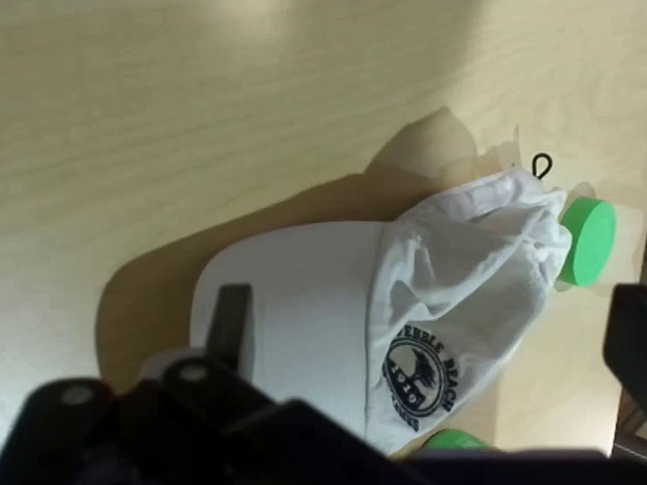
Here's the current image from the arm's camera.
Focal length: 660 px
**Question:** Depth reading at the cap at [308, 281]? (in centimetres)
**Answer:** 26.8 centimeters

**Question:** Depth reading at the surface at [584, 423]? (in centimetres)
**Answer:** 65.1 centimeters

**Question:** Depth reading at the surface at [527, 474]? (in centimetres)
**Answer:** 9.4 centimeters

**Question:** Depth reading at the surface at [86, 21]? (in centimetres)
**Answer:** 20.8 centimeters

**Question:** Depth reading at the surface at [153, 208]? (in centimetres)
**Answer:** 24.3 centimeters

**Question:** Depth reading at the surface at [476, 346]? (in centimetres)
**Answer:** 31.3 centimeters

